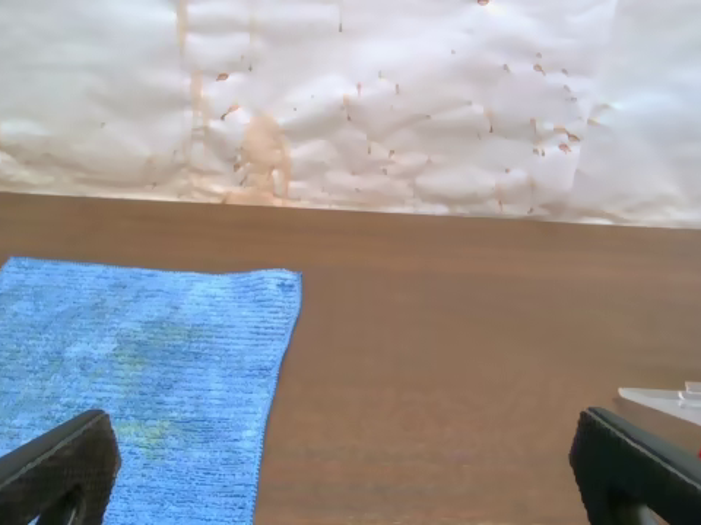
Query: What's the distance to the surface at (681, 45) from the camera position? Give it in centimeters.
Result: 53.9
Query: Locate the white crinkled paper wall with one point. It may not be in the frame, in which case answer none.
Result: (387, 102)
